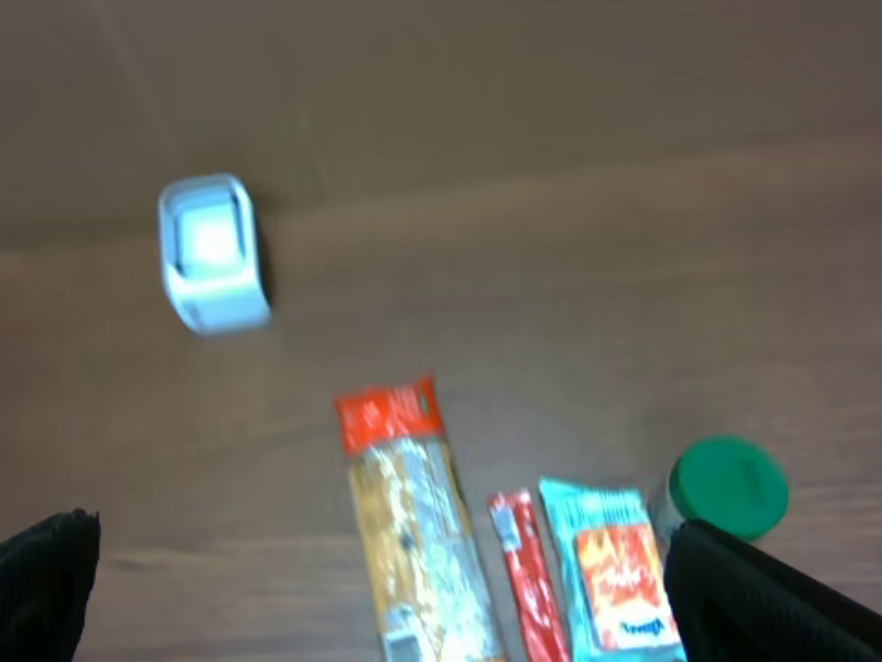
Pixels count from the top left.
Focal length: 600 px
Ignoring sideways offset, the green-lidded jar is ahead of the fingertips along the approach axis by 9 inches.
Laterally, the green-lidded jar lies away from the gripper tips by 9 inches right.
